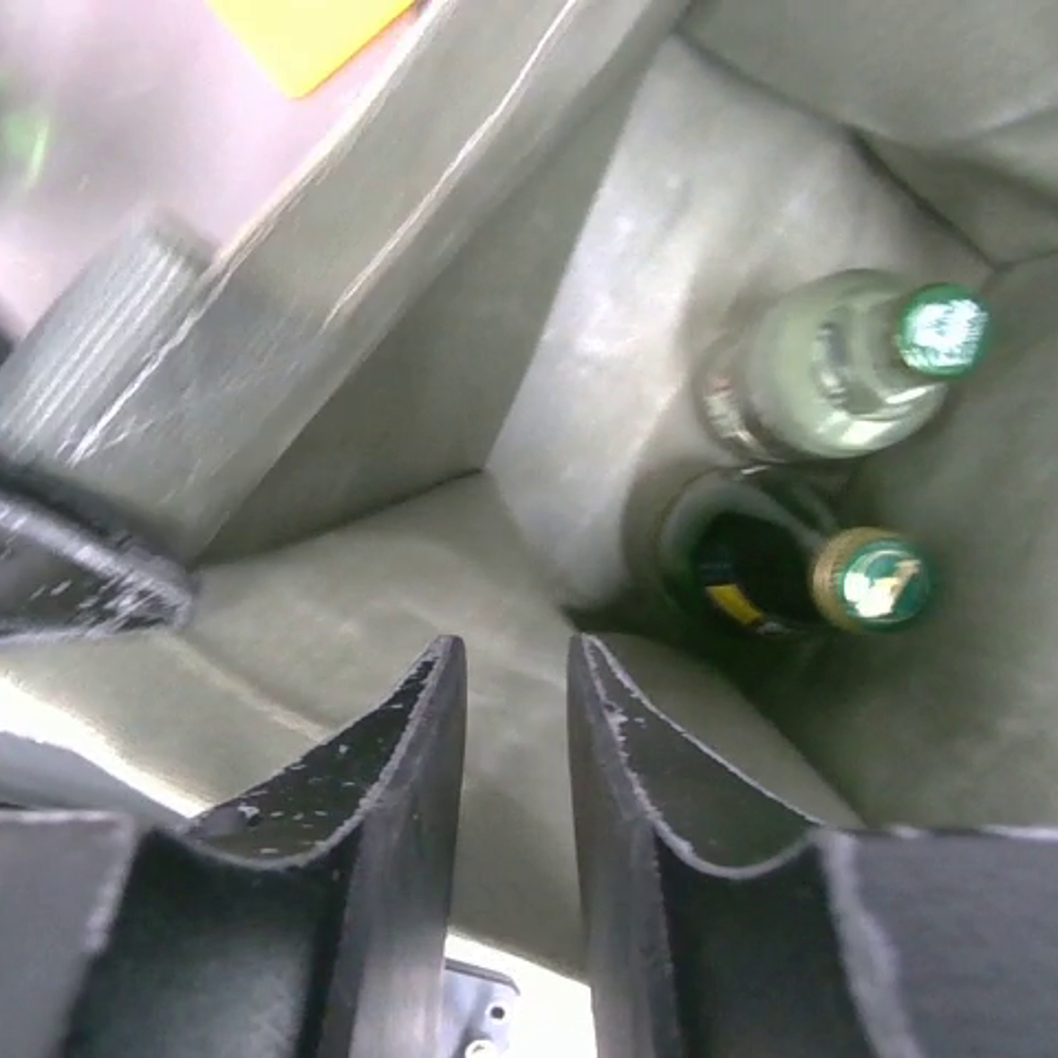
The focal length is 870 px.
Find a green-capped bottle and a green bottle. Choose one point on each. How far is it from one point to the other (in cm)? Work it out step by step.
Green-capped bottle: pixel (838, 373), depth ≈ 27.7 cm
Green bottle: pixel (754, 556), depth ≈ 28.2 cm
Offset in the image plane ≈ 6.4 cm
Depth offset = 28.2 - 27.7 = 0.5 cm
Straight-line distance = sqrt(offset in the image plane^2 + depth offset^2) = sqrt(6.4^2 + 0.5^2) = 6.4 cm
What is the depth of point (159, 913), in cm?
3.7
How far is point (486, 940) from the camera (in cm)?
13.6
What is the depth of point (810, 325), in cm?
28.9
